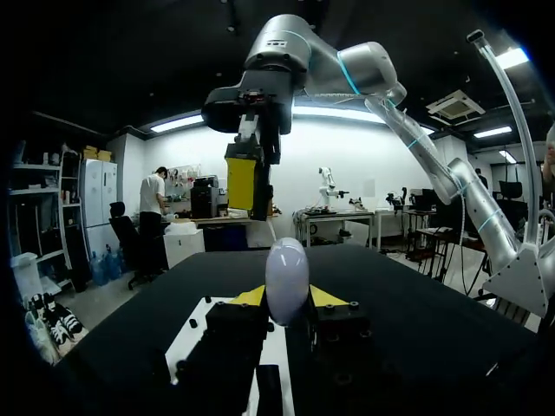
### Give me the depth of pixel (141, 152). Report lengths in m. Round it. Digits only.
2.8

### Give me the depth of pixel (327, 165). Report lengths in m. Round it. Digits only.
3.1

### Give me the depth of pixel (156, 140). Report lengths in m. Round it. Digits only.
2.9

